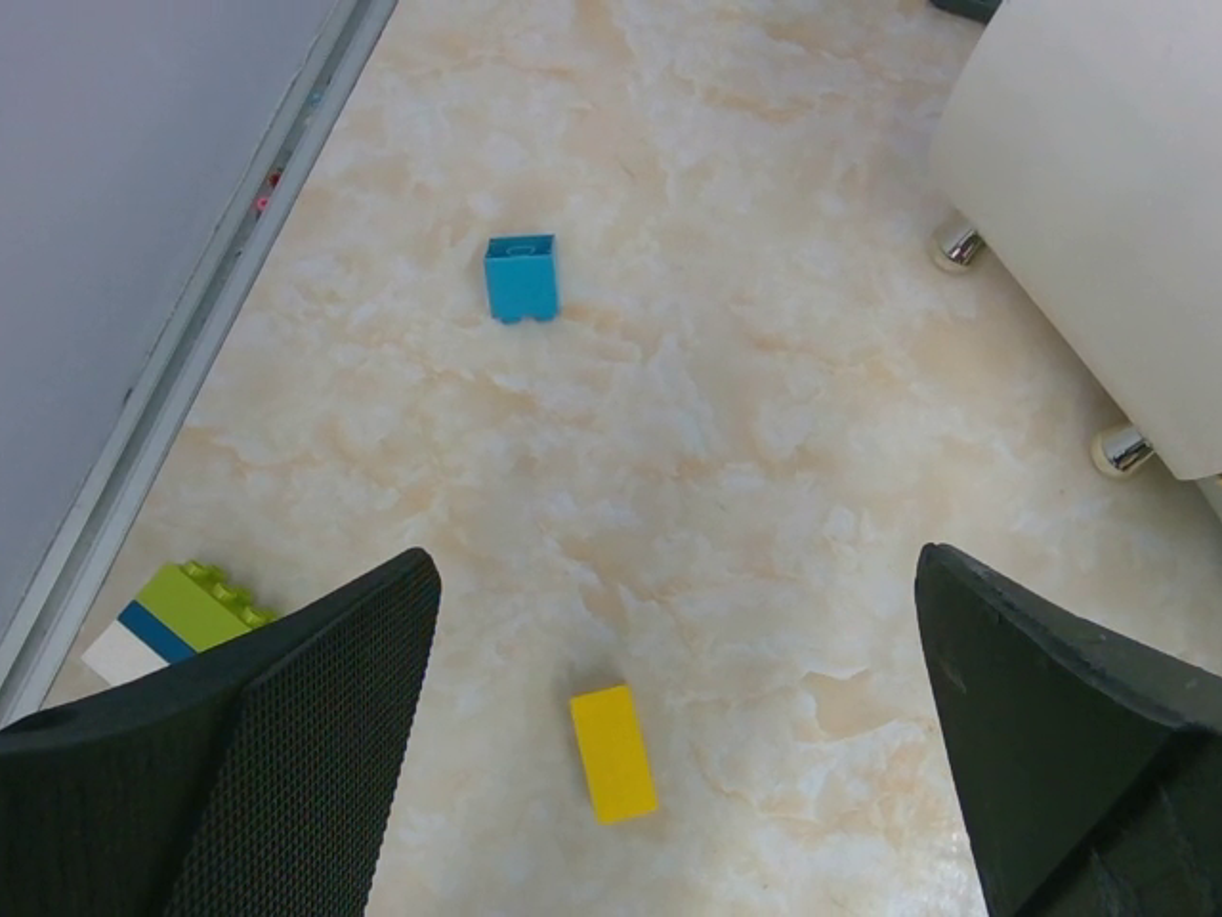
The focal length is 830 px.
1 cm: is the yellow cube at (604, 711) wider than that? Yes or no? Yes
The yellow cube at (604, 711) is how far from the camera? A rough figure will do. Approximately 33 cm
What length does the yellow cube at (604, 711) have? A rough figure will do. Approximately 5 cm
